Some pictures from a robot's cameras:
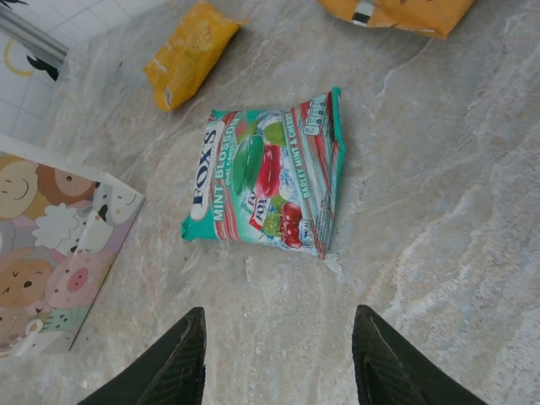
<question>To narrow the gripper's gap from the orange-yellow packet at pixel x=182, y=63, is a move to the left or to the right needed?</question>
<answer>left</answer>
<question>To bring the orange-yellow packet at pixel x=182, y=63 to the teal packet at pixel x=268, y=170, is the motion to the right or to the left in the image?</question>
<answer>right</answer>
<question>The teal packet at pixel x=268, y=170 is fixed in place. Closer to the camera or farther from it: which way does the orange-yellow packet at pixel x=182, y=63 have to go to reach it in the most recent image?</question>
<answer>closer</answer>
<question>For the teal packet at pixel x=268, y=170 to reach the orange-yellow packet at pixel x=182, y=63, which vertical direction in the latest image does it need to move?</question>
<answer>up</answer>
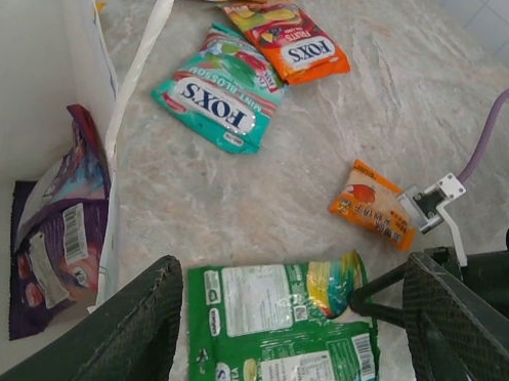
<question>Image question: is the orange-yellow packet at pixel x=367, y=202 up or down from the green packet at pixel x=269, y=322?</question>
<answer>up</answer>
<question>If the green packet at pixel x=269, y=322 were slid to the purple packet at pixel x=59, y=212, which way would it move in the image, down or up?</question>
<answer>up</answer>
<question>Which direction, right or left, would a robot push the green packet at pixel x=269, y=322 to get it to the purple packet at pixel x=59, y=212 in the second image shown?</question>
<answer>left</answer>
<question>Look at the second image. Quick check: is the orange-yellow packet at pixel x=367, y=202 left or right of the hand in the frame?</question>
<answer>right</answer>
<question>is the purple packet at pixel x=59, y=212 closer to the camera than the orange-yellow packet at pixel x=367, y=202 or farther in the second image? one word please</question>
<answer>closer</answer>
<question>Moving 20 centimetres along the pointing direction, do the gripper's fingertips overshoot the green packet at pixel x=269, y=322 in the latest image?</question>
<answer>yep</answer>
